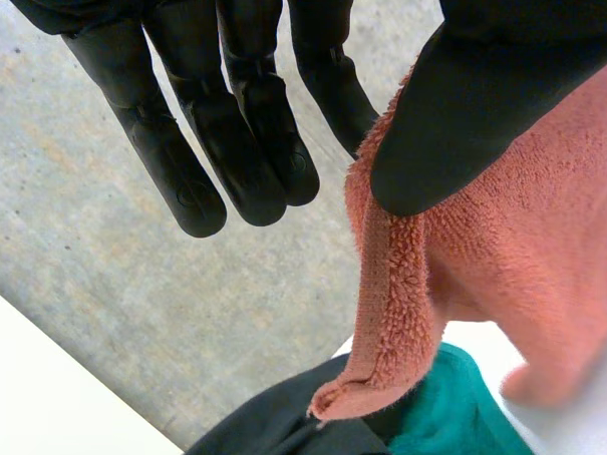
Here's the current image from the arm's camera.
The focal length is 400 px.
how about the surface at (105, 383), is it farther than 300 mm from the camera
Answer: Yes.
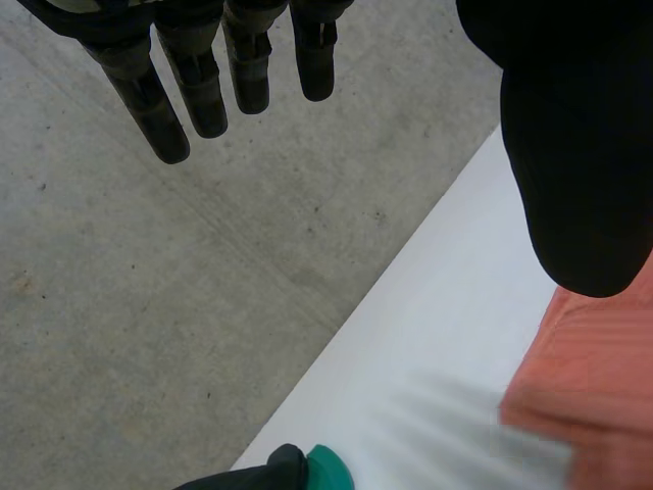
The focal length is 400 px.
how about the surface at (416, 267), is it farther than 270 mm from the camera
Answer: Yes.
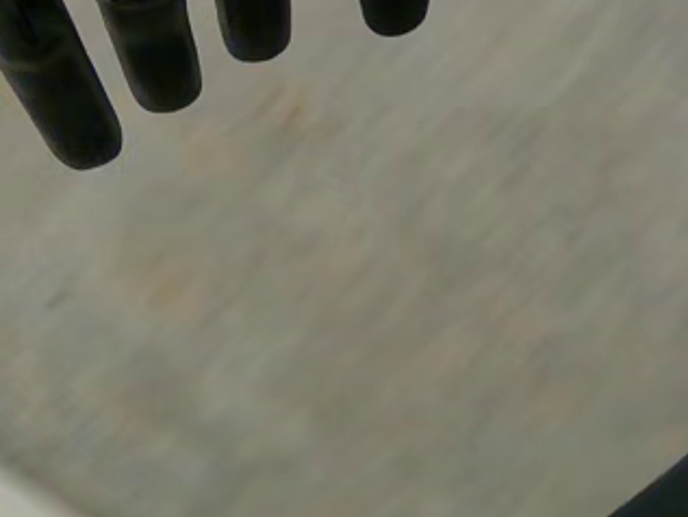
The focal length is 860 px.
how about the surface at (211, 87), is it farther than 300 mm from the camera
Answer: Yes.
